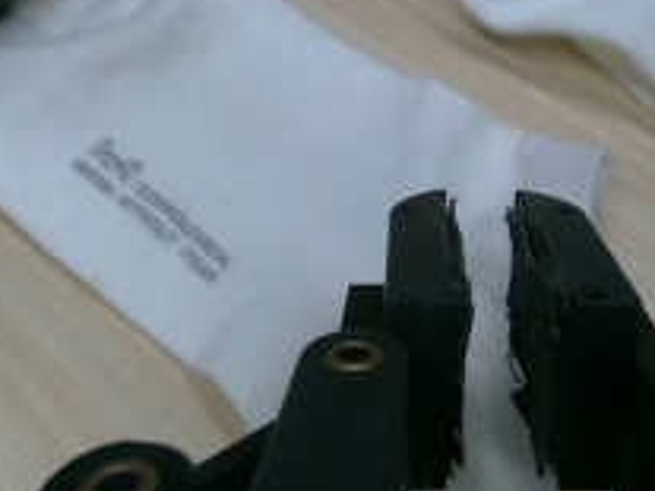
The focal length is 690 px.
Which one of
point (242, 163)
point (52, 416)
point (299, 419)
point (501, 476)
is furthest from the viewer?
point (242, 163)

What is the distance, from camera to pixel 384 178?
14.8 centimetres

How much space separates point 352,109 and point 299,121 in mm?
13

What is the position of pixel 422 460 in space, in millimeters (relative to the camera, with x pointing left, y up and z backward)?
(-11, -23, -76)

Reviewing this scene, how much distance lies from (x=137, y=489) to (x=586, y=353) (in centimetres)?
4.2

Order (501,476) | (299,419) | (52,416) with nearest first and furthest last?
(299,419), (501,476), (52,416)

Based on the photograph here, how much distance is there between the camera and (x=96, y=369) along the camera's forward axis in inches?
5.45

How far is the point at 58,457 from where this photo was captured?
13.1 centimetres

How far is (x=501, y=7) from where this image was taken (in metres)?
0.160

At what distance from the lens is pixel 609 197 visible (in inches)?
5.77

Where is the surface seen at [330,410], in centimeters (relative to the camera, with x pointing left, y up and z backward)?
(-0.1, -1.4, -6.2)

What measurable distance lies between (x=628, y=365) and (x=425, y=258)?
0.084ft

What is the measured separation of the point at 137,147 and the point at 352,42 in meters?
0.058

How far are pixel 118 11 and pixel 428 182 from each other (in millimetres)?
90

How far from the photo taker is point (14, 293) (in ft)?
0.484

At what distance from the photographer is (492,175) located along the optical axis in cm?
14.6

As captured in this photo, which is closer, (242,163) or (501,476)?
(501,476)

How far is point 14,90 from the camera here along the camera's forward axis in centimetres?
16.6

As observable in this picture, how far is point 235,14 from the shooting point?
176 millimetres

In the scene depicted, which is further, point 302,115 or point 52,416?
point 302,115

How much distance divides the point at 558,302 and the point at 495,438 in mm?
43

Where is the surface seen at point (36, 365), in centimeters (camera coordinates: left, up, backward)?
(5.4, -2.2, -14.0)

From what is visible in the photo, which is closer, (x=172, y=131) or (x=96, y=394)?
(x=96, y=394)
